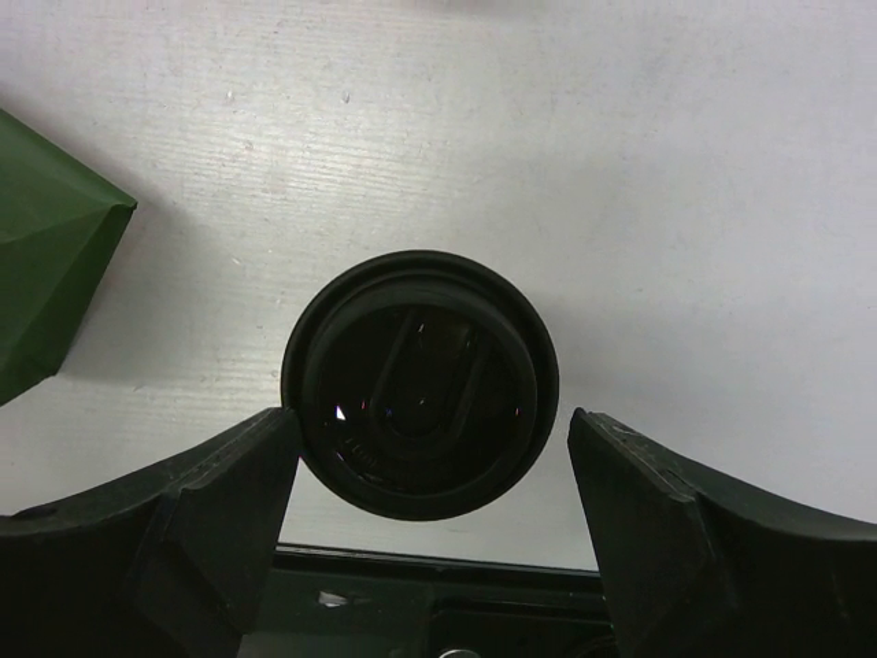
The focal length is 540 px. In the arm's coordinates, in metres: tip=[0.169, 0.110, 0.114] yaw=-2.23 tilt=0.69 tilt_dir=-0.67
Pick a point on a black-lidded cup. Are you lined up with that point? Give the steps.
Black-lidded cup: at (418, 383)
Going straight down, the gripper lands at: (425, 385)
Offset right in the image ≈ -0.002 m
Offset up in the image ≈ 0.001 m
Image right, in the arm's axes = (cos(yaw), sin(yaw)) = (cos(-2.23), sin(-2.23)) = (-0.612, -0.790)
Image up, in the arm's axes = (-sin(yaw), cos(yaw)) = (0.790, -0.612)
Move = offset right · image right + offset up · image up = -0.002 · (-0.612, -0.790) + 0.001 · (0.790, -0.612) = (0.002, 0.001) m
Goal = tip + move = (0.169, 0.110) + (0.002, 0.001) = (0.171, 0.111) m
Distance to move = √(0.002² + 0.001²) = 0.002 m
Lined up (within 0.02 m)? 0.002 < 0.02, so yes
